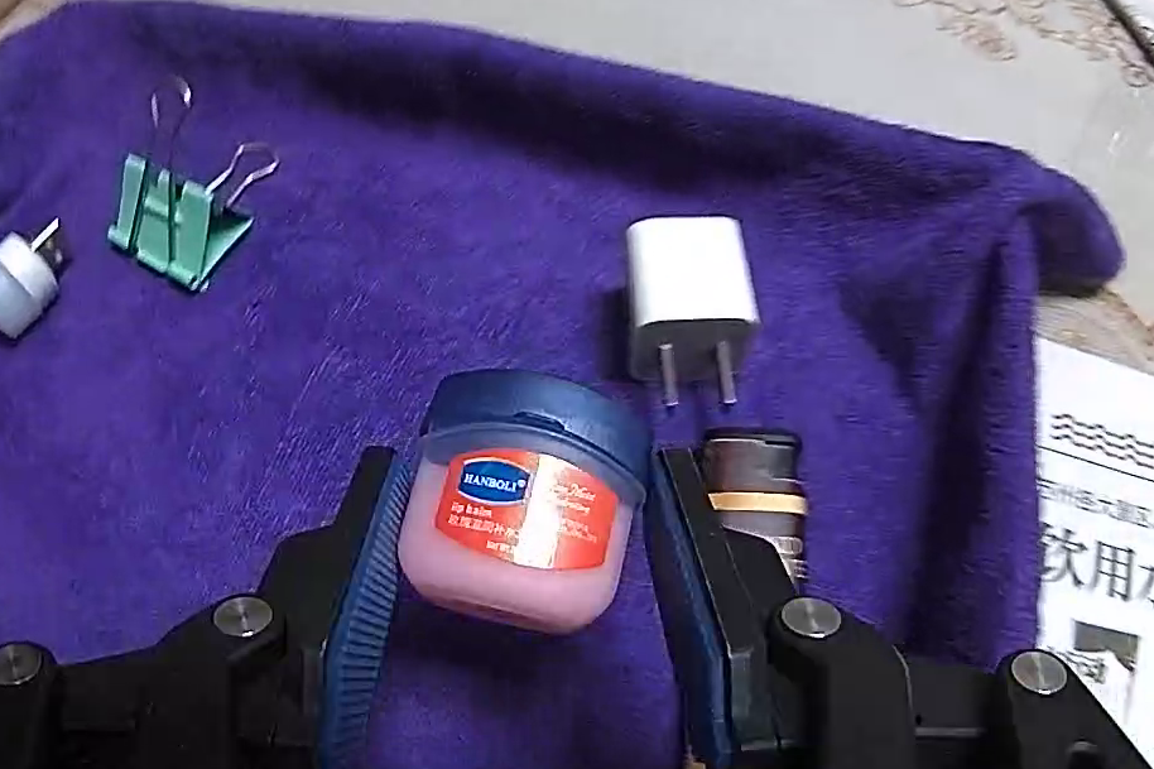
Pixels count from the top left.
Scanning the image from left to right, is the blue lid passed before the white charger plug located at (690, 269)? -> yes
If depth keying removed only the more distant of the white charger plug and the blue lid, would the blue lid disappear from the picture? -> no
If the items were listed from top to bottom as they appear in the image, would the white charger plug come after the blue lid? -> no
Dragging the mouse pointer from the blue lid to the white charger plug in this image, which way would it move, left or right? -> right
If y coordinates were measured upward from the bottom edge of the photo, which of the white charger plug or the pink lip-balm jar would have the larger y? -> the white charger plug
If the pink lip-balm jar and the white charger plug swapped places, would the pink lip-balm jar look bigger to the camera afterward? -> no
